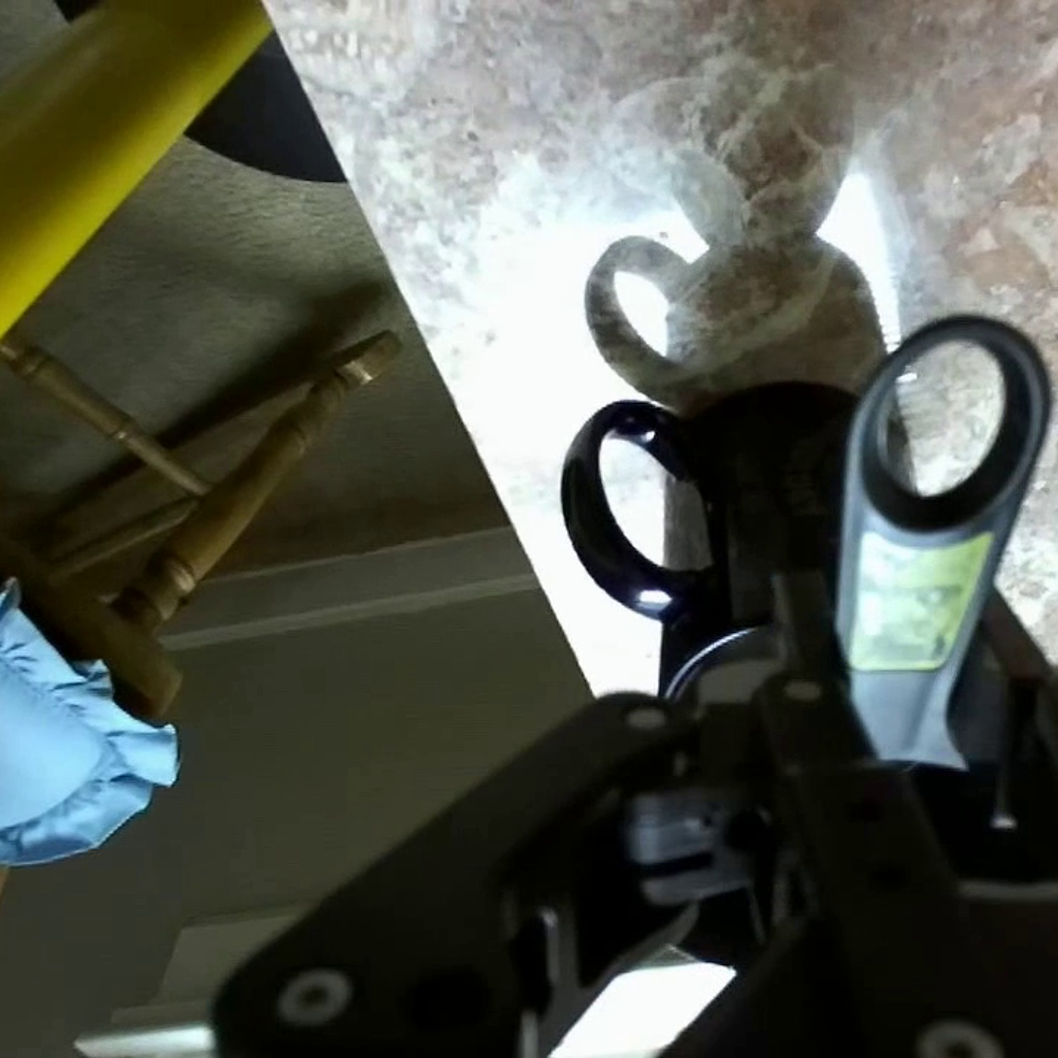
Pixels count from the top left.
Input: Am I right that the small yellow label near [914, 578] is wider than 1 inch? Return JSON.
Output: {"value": false}
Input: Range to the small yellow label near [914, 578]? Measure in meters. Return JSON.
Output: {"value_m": 0.142}
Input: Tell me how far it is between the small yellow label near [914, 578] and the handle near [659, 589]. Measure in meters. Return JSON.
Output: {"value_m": 0.135}
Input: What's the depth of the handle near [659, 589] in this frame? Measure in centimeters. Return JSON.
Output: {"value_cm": 27.2}
